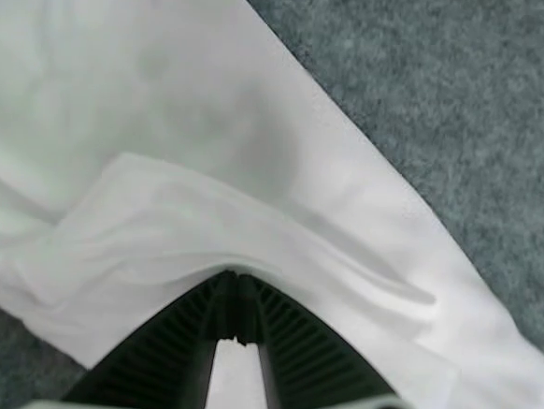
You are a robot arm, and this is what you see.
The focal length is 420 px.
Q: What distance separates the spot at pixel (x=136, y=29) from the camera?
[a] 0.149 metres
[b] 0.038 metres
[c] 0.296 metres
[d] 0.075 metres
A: [a] 0.149 metres
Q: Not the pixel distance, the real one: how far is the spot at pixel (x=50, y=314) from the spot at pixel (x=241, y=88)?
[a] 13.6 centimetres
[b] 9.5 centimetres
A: [b] 9.5 centimetres
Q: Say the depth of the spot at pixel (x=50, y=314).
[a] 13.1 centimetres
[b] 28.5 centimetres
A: [a] 13.1 centimetres
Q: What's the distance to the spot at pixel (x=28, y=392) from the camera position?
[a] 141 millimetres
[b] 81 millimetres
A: [a] 141 millimetres
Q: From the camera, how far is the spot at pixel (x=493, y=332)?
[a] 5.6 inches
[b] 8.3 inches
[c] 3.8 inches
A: [a] 5.6 inches
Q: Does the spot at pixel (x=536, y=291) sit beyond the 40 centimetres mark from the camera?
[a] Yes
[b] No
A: [b] No
